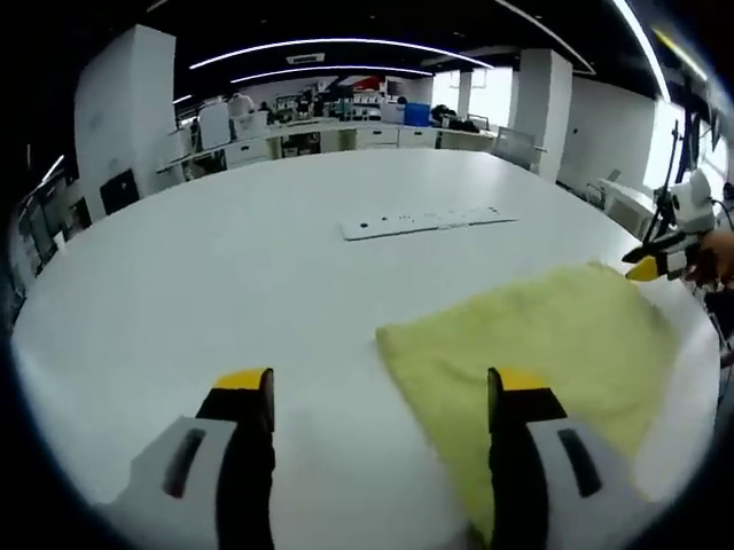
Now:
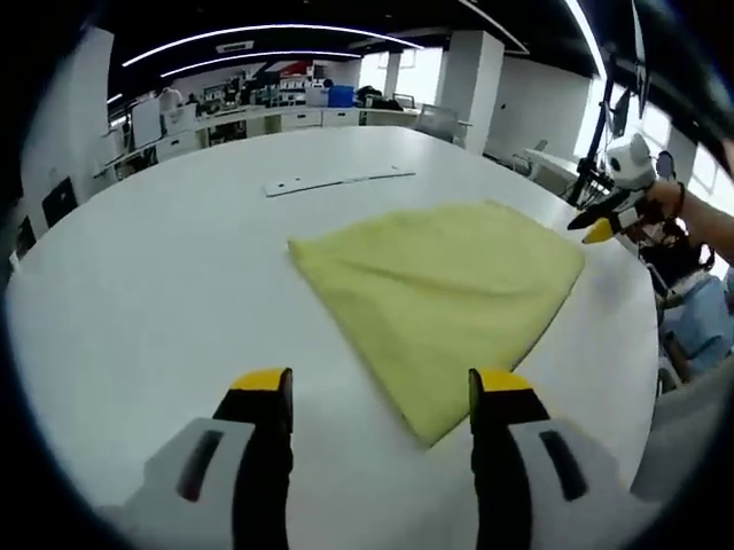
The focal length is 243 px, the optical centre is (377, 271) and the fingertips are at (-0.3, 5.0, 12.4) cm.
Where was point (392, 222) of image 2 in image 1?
[499, 303]
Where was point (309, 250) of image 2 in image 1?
[402, 345]
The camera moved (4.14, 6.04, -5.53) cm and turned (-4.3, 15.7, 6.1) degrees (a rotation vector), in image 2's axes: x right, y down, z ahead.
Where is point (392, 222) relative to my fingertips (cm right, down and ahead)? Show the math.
Same point in image 1: (499, 303)
Lens distortion: small
Without the rotation = (499, 303) rotated by (4.3, -15.7, -6.1) degrees = (425, 274)
Shift in y = 274 - 222 = 52 px
Pixels from centre = 274 - 271 = 3 px
Depth = (focal length * move down - pixels from centre * move ahead) / shift = (243 * 6.04 - 3 * (-5.53)) / 52 = (1467.72 - (-16.59)) / 52 = 1484.31 / 52 = 28.5 cm
Right of the camera = (x - centre x) * depth / focal length = (392 - 377) * 28.5 / 243 = 1.8 cm
Down from the camera = (y - centre y) * depth / focal length = (222 - 271) * 28.5 / 243 = -5.7 cm
From the fingertips = (right, down, depth) - fingertips = (1.8, -5.7, 28.5) - (-0.3, 5.0, 12.4) = (2.1, -10.7, 16.1) cm
Between the fingers? no
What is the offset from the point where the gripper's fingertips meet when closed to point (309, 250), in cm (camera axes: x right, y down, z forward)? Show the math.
Same point in image 1: (402, 345)
Lens distortion: small
Without the rotation = (402, 345) rotated by (4.3, -15.7, -6.1) degrees = (342, 326)
Shift in y = 326 - 250 = 76 px
Pixels from centre = 326 - 271 = 55 px
Depth = (focal length * move down - pixels from centre * move ahead) / shift = (243 * 6.04 - 55 * (-5.53)) / 76 = (1467.72 - (-304.15)) / 76 = 1771.87 / 76 = 23.3 cm
Right of the camera ≈ -6.8 cm
Down from the camera ≈ -2.1 cm
From the fingertips = (right, down, depth) - fingertips = (-6.8, -2.1, 23.3) - (-0.3, 5.0, 12.4) = (-6.5, -7.1, 10.9) cm
Between the fingers? no
